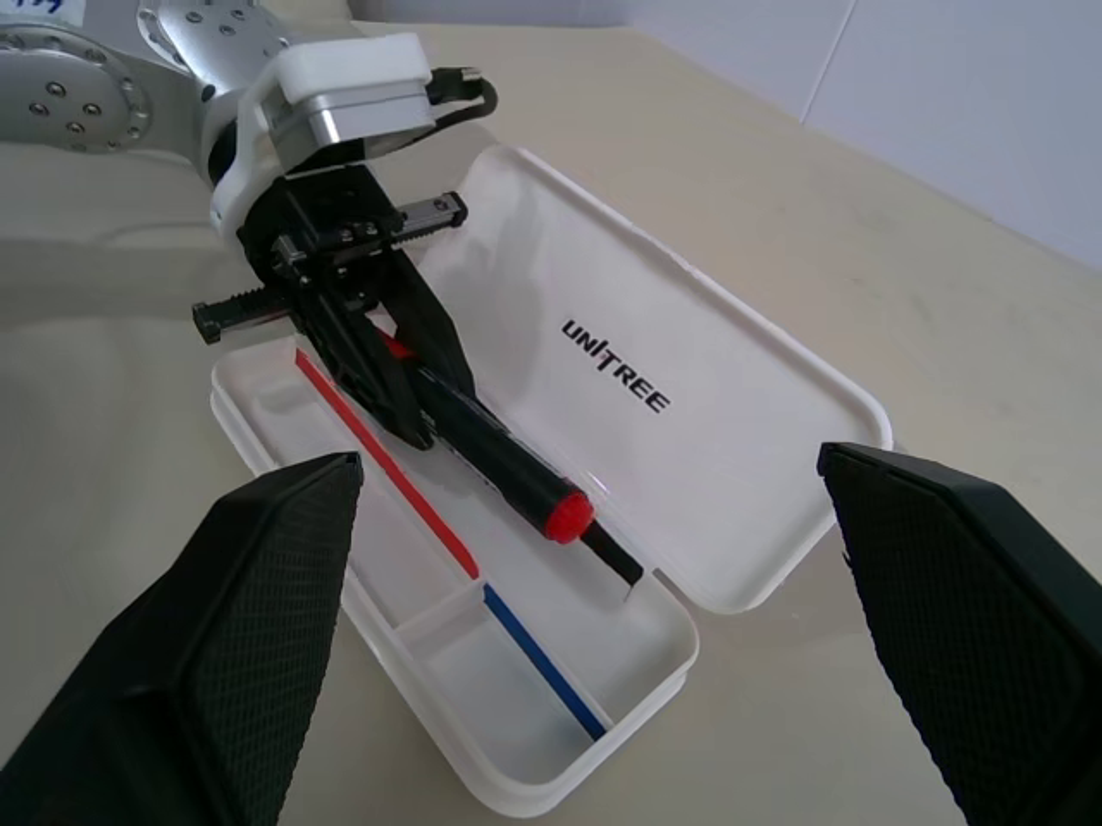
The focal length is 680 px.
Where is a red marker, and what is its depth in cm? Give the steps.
Location: (495, 455)
Endpoints: (406, 373), (584, 533)
Span in pixels = √((584 − 406)² + (533 − 373)²) = 239 px
Physical span ≈ 9.0 cm
Distance = focal length × physical span / span in pixels = 680 × 9.0 / 239 = 25.6 cm
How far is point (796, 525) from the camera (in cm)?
23.5
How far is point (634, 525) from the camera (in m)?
0.266
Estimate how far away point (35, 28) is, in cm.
21.5
